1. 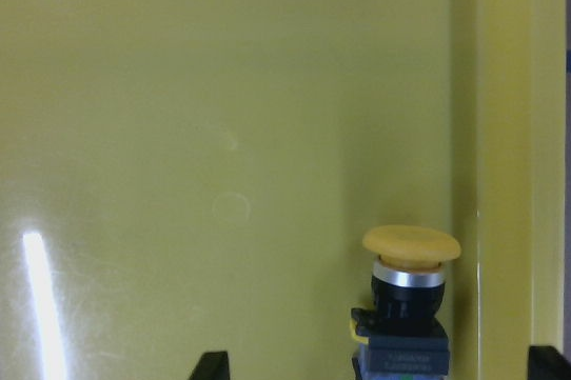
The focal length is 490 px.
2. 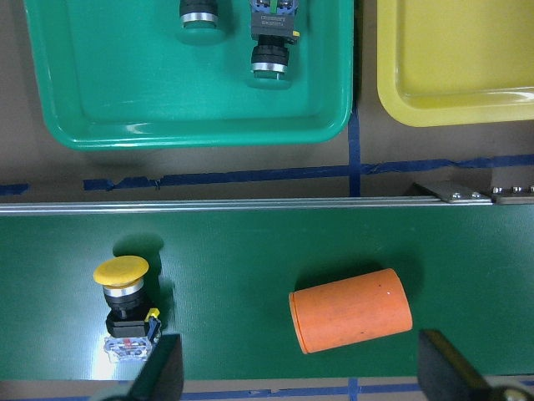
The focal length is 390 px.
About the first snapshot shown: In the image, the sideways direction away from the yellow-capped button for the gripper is left.
